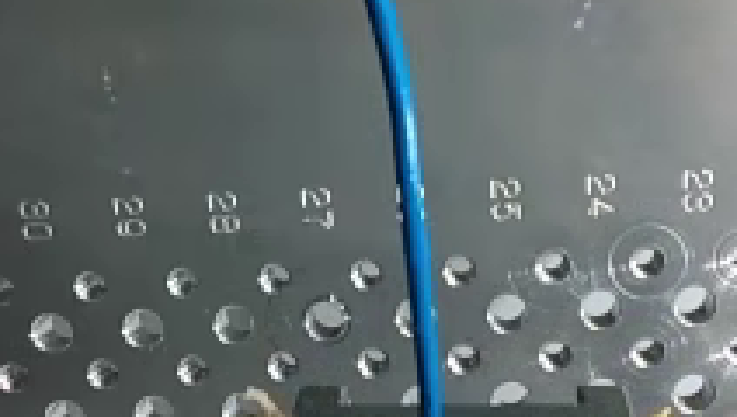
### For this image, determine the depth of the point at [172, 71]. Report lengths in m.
Approximately 0.22 m.

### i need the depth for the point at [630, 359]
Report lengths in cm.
It's about 22 cm away.

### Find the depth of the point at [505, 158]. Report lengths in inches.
Close to 9 in.

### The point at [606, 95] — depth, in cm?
Estimated at 21 cm.

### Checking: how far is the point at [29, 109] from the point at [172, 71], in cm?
Roughly 3 cm in a straight line.

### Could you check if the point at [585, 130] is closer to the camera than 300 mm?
Yes

